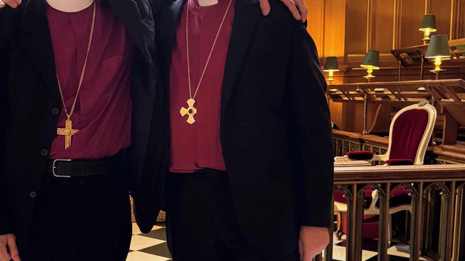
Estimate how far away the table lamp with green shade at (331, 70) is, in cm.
815.6
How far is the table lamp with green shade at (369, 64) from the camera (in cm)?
798.8
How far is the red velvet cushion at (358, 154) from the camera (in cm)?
526.2
